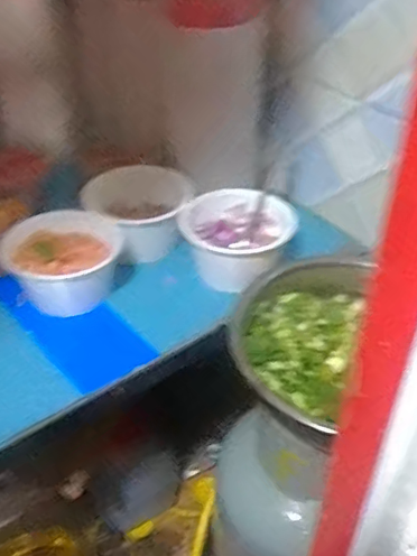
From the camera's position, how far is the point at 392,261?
0.991ft

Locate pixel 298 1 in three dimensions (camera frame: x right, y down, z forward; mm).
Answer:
(142, -434, 1023)

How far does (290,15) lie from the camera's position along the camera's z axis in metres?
1.041

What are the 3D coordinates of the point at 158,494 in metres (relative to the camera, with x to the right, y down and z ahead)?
(-0.122, 0.532, 1.521)

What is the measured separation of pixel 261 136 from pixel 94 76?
1.086 feet

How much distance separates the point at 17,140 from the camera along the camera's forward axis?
47.97 inches

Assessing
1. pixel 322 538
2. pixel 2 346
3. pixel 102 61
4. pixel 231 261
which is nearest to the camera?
pixel 322 538

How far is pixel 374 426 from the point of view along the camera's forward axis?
1.184 feet

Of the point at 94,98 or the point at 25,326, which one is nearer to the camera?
the point at 25,326

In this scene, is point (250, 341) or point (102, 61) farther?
point (102, 61)

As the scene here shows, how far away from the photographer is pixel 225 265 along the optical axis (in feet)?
3.265

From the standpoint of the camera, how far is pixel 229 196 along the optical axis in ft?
3.430

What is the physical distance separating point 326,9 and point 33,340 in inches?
26.92

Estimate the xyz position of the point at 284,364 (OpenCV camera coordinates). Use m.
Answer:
(0.107, 0.123, 0.889)

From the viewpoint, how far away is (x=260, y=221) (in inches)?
41.00

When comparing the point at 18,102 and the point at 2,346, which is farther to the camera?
the point at 18,102

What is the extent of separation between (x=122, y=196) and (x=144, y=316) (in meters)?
0.233

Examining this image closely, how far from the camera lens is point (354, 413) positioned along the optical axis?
372mm

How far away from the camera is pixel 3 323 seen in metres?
0.919

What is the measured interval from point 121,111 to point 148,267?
39.5cm

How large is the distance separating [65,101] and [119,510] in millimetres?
942

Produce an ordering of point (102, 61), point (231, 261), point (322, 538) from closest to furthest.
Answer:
point (322, 538)
point (231, 261)
point (102, 61)

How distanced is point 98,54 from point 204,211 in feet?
1.222
